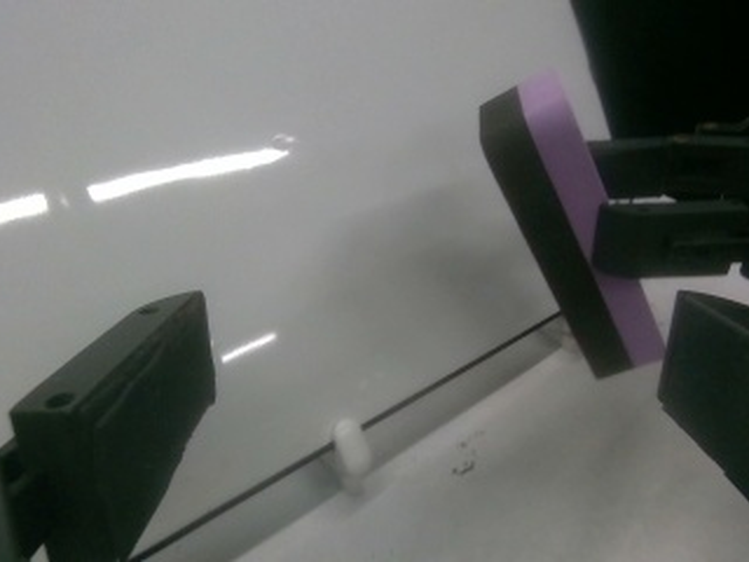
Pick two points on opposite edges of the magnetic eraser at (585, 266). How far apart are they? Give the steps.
Physical size ~ 10.5 cm
Opposite edges: (510, 91), (628, 366)
Size in the image = sqrt((628 - 510)**2 + (366 - 91)**2) = 299 px
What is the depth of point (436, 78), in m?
0.27
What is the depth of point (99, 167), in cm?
17.2
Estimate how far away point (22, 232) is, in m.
0.16
